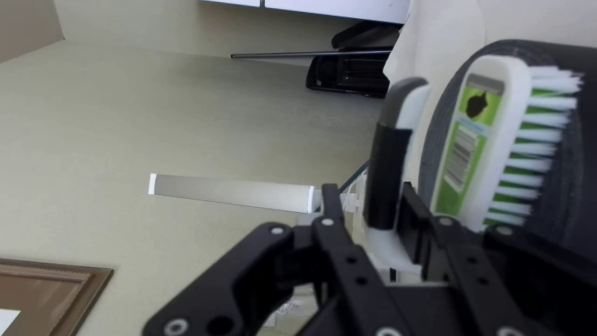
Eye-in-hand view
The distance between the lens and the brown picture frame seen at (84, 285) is 0.632 meters.
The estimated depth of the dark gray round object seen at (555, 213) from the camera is 0.132 meters.
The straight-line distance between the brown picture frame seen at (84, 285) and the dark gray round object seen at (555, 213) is 0.732 meters.
